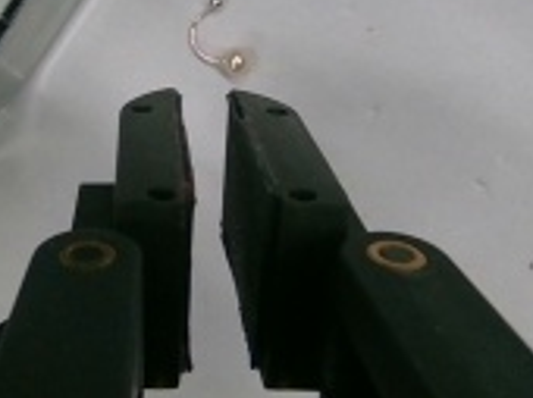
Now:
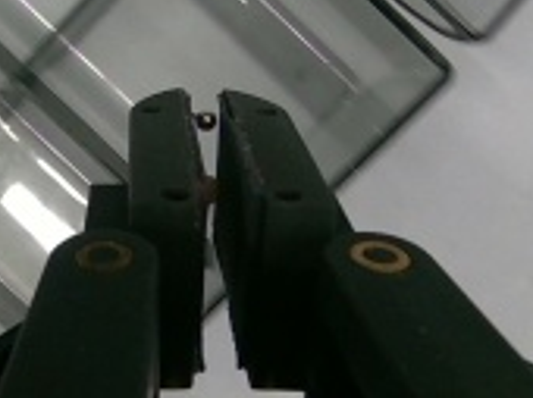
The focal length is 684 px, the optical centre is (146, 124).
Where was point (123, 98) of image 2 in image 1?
out of view
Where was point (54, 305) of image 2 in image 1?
on the gripper
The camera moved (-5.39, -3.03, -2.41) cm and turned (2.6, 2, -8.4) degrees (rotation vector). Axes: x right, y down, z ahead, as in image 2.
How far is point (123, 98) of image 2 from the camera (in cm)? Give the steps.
Match in image 1: out of view, so can't triangulate
Estimated depth ~ 17.1 cm
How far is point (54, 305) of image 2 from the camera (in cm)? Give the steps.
Match in image 1: it moves with the camera, so can't triangulate
Estimated depth ~ 6.2 cm
